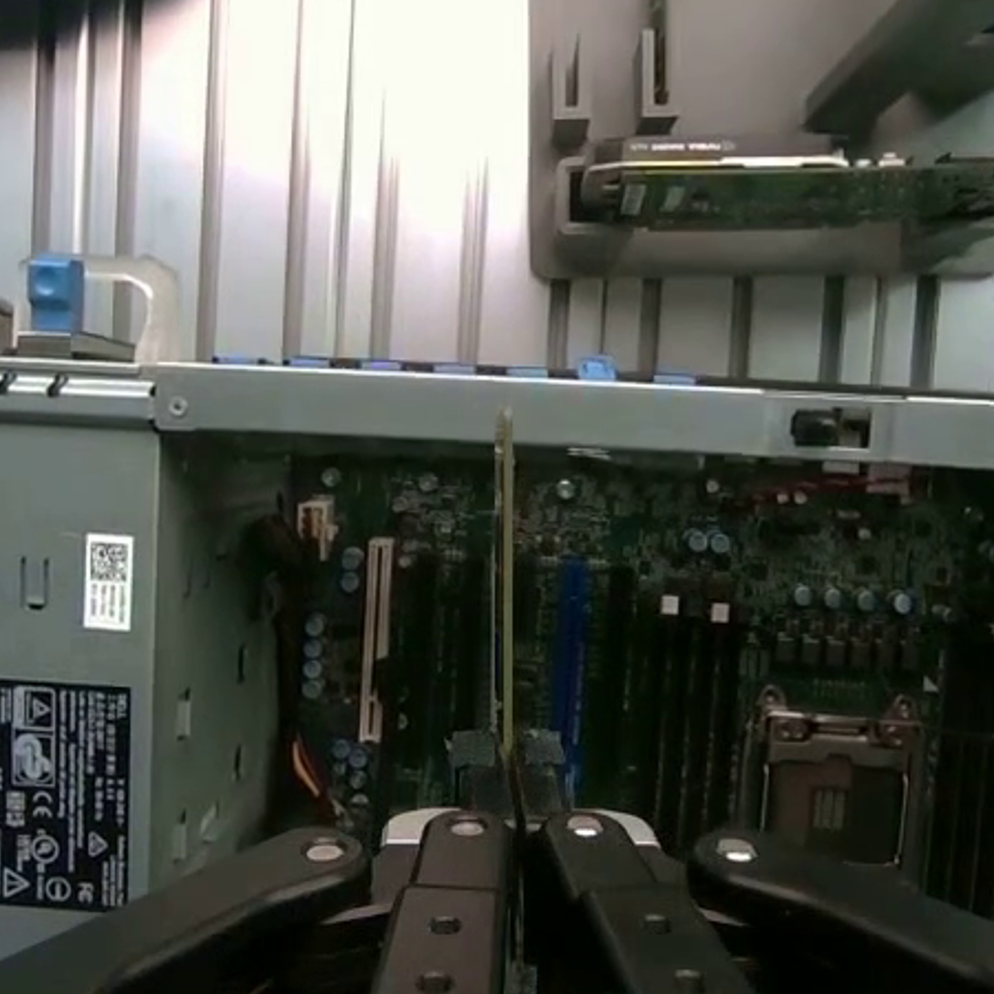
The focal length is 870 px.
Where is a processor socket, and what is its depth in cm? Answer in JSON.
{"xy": [836, 783], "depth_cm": 36.6}
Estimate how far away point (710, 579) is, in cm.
36.8
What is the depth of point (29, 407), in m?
0.23
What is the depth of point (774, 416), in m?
0.22
